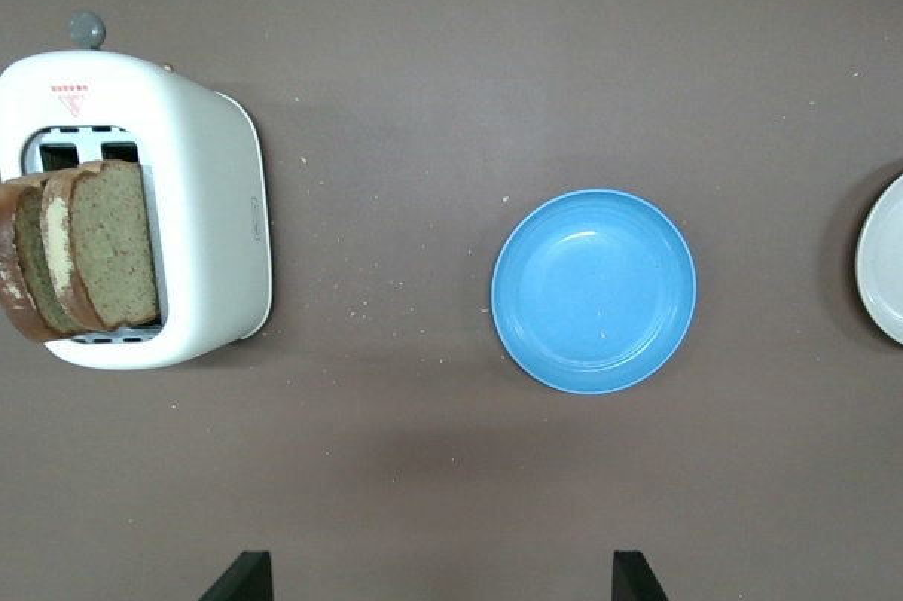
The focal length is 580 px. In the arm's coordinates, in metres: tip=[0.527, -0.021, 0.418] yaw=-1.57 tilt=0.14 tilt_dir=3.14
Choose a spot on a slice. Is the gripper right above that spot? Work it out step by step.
Slice: pixel (94, 220)
Where the gripper would land: (471, 311)
Gap right in the image ≈ -0.226 m
Gap up in the image ≈ 0.097 m
Image right, in the arm's axes = (cos(yaw), sin(yaw)) = (cos(-1.57), sin(-1.57)) = (0.001, -1.000)
Image up, in the arm's axes = (-sin(yaw), cos(yaw)) = (1.000, 0.001)
Move = gap right × image right + gap up × image up = -0.226 × (0.001, -1.000) + 0.097 × (1.000, 0.001) = (0.097, 0.226) m
Goal = tip + move = (0.527, -0.021) + (0.097, 0.226) = (0.624, 0.205) m
Length of the move = √(0.097² + 0.226²) = 0.246 m
Lined up (within 0.02 m)? 0.246 ≥ 0.02, so no
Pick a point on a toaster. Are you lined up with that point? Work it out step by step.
Toaster: pixel (78, 107)
Where the gripper would land: (471, 311)
Gap right in the image ≈ -0.259 m
Gap up in the image ≈ 0.171 m
Image right, in the arm's axes = (cos(yaw), sin(yaw)) = (cos(-1.57), sin(-1.57)) = (0.001, -1.000)
Image up, in the arm's axes = (-sin(yaw), cos(yaw)) = (1.000, 0.001)
Move = gap right × image right + gap up × image up = -0.259 × (0.001, -1.000) + 0.171 × (1.000, 0.001) = (0.171, 0.259) m
Goal = tip + move = (0.527, -0.021) + (0.171, 0.259) = (0.698, 0.238) m
Length of the move = √(0.171² + 0.259²) = 0.310 m
Lined up (within 0.02 m)? 0.310 ≥ 0.02, so no
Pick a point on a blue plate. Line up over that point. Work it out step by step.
Blue plate: pixel (592, 278)
Where the gripper would land: (471, 311)
Gap right in the image ≈ 0.120 m
Gap up in the image ≈ 0.032 m
Image right, in the arm's axes = (cos(yaw), sin(yaw)) = (cos(-1.57), sin(-1.57)) = (0.001, -1.000)
Image up, in the arm's axes = (-sin(yaw), cos(yaw)) = (1.000, 0.001)
Move = gap right × image right + gap up × image up = 0.120 × (0.001, -1.000) + 0.032 × (1.000, 0.001) = (0.032, -0.120) m
Goal = tip + move = (0.527, -0.021) + (0.032, -0.120) = (0.559, -0.141) m
Length of the move = √(0.032² + (-0.120)²) = 0.124 m
Already lined up (within 0.02 m)? 0.124 ≥ 0.02, so no
